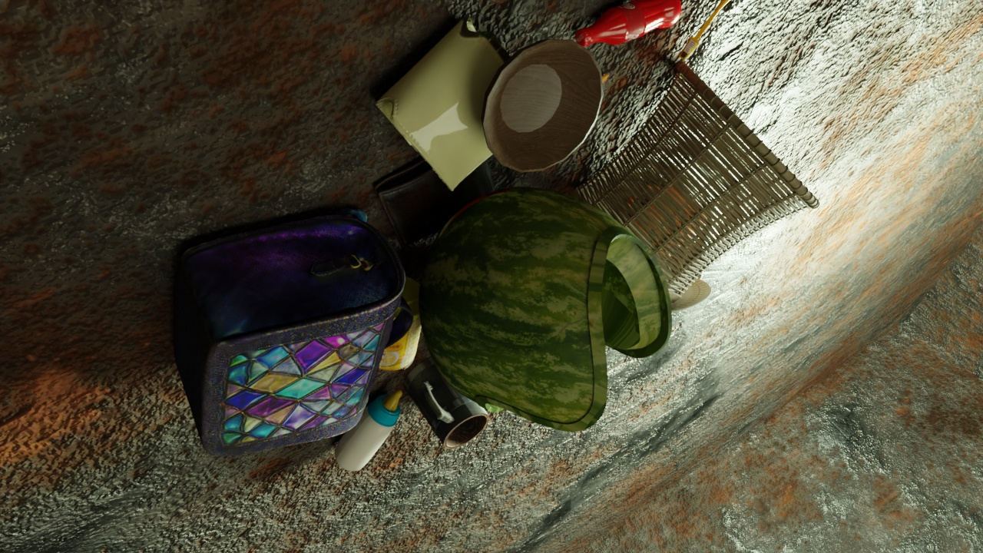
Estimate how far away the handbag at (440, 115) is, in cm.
63.2
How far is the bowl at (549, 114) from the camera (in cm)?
60.2
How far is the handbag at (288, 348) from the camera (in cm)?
68.3
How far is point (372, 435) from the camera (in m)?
0.952
